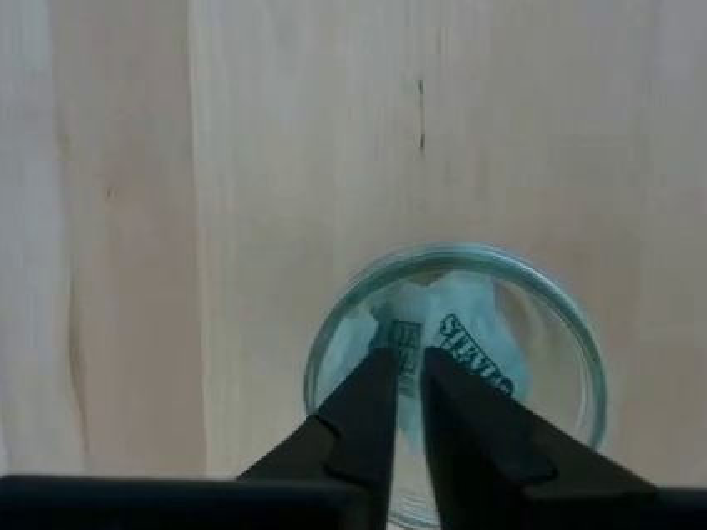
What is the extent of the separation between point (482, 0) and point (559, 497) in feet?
0.485

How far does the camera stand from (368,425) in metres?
0.071

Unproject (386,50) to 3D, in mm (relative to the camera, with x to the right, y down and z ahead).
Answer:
(10, -65, 166)

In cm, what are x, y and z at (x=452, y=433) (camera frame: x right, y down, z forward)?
(1.5, 2.6, 8.2)

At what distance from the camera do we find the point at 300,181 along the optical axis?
0.175 meters

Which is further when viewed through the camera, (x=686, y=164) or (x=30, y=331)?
(x=30, y=331)

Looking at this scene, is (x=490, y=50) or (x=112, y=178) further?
(x=112, y=178)

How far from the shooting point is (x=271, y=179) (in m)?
0.176

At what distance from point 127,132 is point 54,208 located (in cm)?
3.9

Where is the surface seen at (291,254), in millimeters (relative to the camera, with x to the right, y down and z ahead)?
(-20, -3, 179)

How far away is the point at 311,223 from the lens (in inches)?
6.94

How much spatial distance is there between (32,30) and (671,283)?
22.1 centimetres

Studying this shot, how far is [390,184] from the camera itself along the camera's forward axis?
0.561ft

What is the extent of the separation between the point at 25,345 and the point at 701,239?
231 millimetres

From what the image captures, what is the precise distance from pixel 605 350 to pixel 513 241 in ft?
0.146

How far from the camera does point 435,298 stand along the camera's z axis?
0.136 meters

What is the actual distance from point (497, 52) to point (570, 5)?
0.023m

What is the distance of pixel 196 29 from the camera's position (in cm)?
17.3

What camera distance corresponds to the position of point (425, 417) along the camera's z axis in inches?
4.02

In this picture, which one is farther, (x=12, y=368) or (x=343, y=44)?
(x=12, y=368)

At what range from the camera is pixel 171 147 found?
180 millimetres
